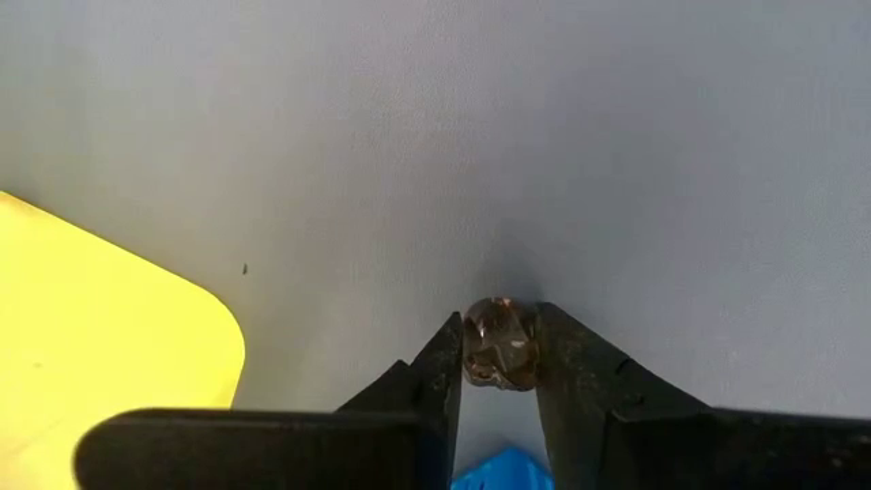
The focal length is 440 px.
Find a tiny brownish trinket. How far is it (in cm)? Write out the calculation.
Position in the image: (497, 345)
Edge pixels: (500, 297), (500, 388)
Apparent size = 388 - 297 = 91 px
Actual size ~ 2.1 cm
Distance = focal length * actual size / apparent size = 440 * 2.1 / 91 = 10.2 cm
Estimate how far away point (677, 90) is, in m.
0.087
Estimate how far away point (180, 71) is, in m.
0.101
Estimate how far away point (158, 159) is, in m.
0.111
